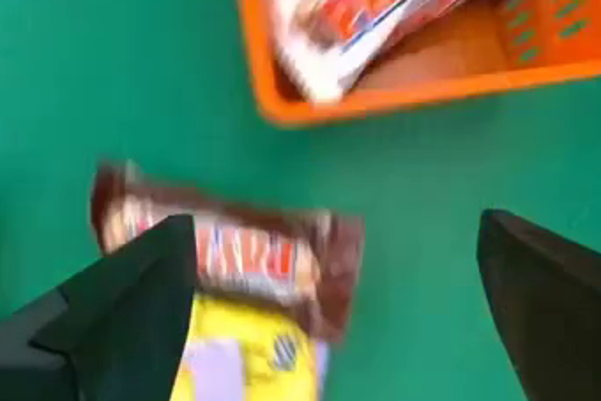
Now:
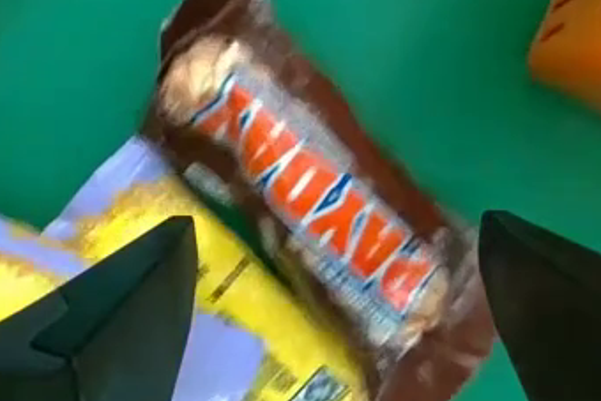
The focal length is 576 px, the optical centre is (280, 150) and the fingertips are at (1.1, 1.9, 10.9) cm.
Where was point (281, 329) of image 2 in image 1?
[241, 326]
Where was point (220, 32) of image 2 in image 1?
[117, 196]
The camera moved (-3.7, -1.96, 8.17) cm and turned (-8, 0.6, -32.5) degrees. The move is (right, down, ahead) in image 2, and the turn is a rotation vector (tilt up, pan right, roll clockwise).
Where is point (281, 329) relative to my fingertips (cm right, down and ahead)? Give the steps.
In image 1: (241, 326)
Lens distortion: small
Corrected for the turn = (241, 326) rotated by (8, -0.6, 32.5) degrees = (172, 197)
Shift in y = 197 - 329 = -132 px
Pixels from centre = 197 - 150 = 47 px
Depth = (focal length * move down - pixels from centre * move ahead) / shift = (576 * (-1.96) - 47 * 8.17) / (-132) = (-1128.96 - 383.99) / (-132) = -1512.95 / (-132) = 11.5 cm
Right of the camera = (x - centre x) * depth / focal length = (281 - 280) * 11.5 / 576 = 0.0 cm
Down from the camera = (y - centre y) * depth / focal length = (329 - 150) * 11.5 / 576 = 3.6 cm
Offset = (right, down, depth) - fingertips = (0.0, 3.6, 11.5) - (1.1, 1.9, 10.9) = (-1.1, 1.7, 0.6) cm
If I closed now, would that point be between the fingertips? maybe
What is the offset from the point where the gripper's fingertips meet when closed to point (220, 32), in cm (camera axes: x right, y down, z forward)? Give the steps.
In image 1: (117, 196)
Lens distortion: small
Corrected for the turn = (117, 196) rotated by (8, -0.6, 32.5) degrees = (132, 22)
Shift in x = 132 - 220 = -88 px
Pixels from centre = 132 - 280 = -148 px
Depth = (focal length * move right - pixels from centre * move ahead) / shift = (576 * (-3.7) - (-148) * 8.17) / (-88) = (-2131.2 - (-1209.16)) / (-88) = -922.04 / (-88) = 10.5 cm
Right of the camera = (x - centre x) * depth / focal length = (220 - 280) * 10.5 / 576 = -1.1 cm
Down from the camera = (y - centre y) * depth / focal length = (32 - 150) * 10.5 / 576 = -2.2 cm
Offset = (right, down, depth) - fingertips = (-1.1, -2.2, 10.5) - (1.1, 1.9, 10.9) = (-2.2, -4.1, -0.4) cm
If I closed now, would that point be between the fingertips? no
